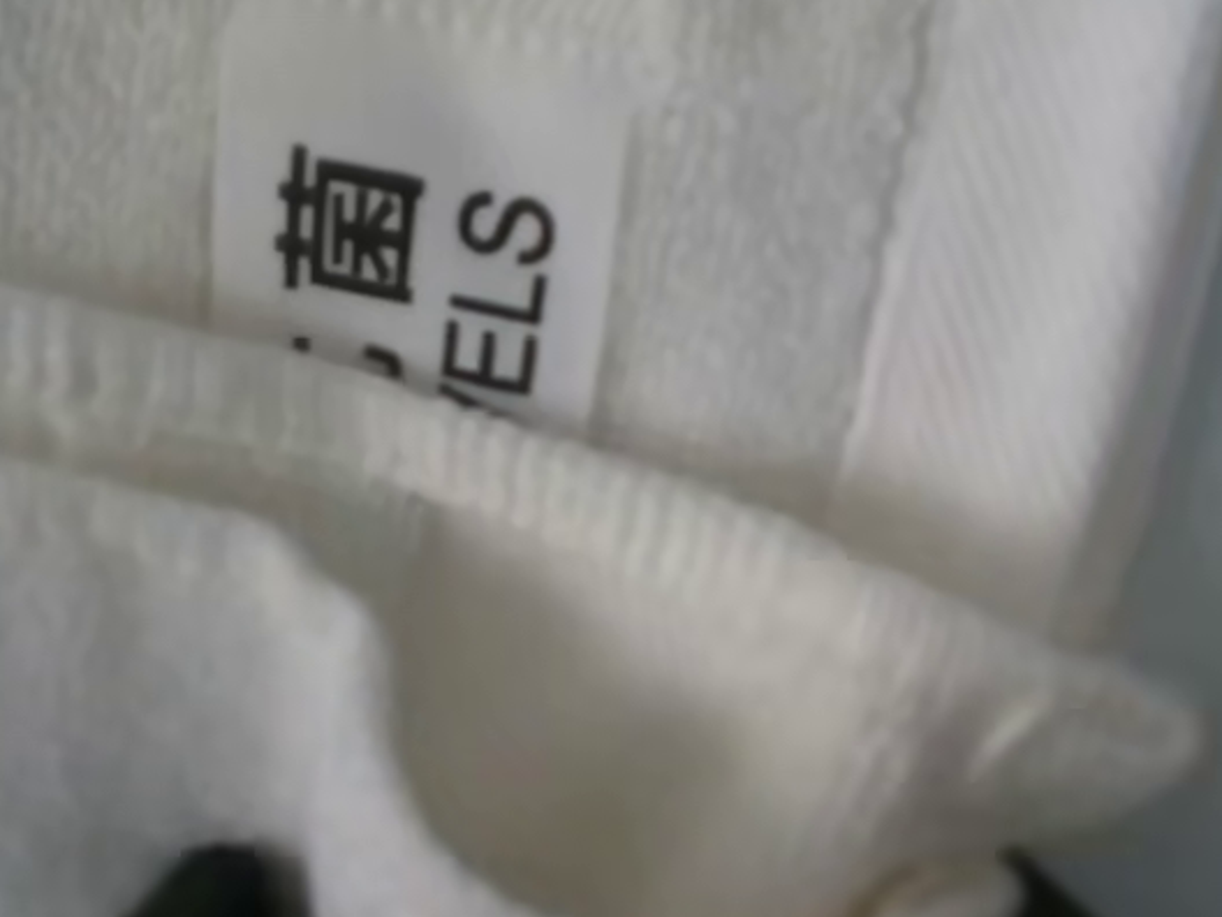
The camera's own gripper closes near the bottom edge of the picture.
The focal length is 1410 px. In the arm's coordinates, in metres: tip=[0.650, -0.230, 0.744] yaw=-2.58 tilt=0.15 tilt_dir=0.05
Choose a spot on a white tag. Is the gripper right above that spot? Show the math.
White tag: pixel (424, 232)
Spot straight below the gripper: (584, 878)
Gap right in the picture: about -0.014 m
Gap up in the picture: about 0.053 m
Picture right, in the arm's axes = (cos(yaw), sin(yaw)) = (cos(-2.58), sin(-2.58)) = (-0.846, -0.533)
Picture up, in the arm's axes = (-sin(yaw), cos(yaw)) = (0.533, -0.846)
Move = gap right * picture right + gap up * picture up = -0.014 * (-0.846, -0.533) + 0.053 * (0.533, -0.846) = (0.040, -0.037) m
New position = tip + move = (0.650, -0.230) + (0.040, -0.037) = (0.690, -0.267) m
Length of the move = sqrt(0.040^2 + (-0.037)^2) = 0.054 m
Lined up (within 0.02 m)? 0.054 >= 0.02, so no
